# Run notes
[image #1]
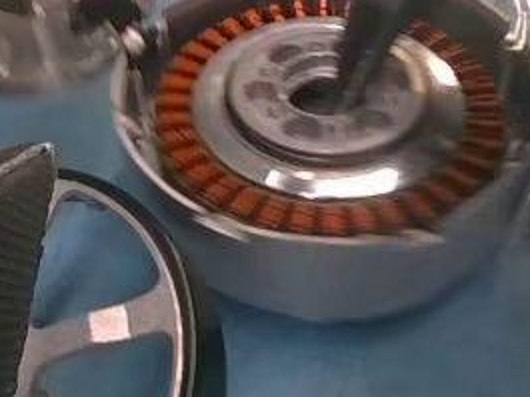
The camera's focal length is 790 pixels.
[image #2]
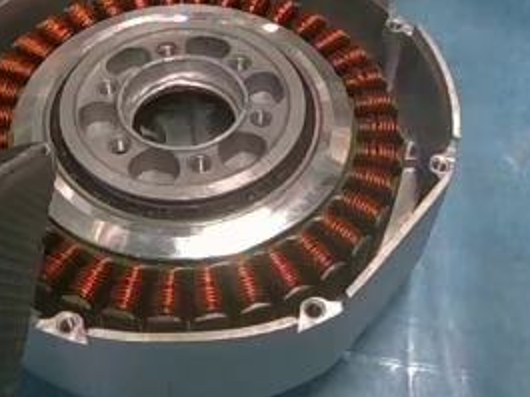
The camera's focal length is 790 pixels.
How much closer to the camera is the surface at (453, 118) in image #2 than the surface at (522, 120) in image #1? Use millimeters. 39 millimetres
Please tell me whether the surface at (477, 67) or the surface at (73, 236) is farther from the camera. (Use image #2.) The surface at (477, 67)
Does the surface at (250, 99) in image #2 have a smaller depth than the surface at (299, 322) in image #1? Yes
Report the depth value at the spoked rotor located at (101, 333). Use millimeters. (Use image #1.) 155 millimetres
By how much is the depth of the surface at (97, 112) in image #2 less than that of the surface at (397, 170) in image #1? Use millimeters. 24 millimetres
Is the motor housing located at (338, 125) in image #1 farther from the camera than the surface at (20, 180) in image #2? Yes
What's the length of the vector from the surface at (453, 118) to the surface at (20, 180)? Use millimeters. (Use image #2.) 71 millimetres
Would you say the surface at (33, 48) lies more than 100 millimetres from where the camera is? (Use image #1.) Yes
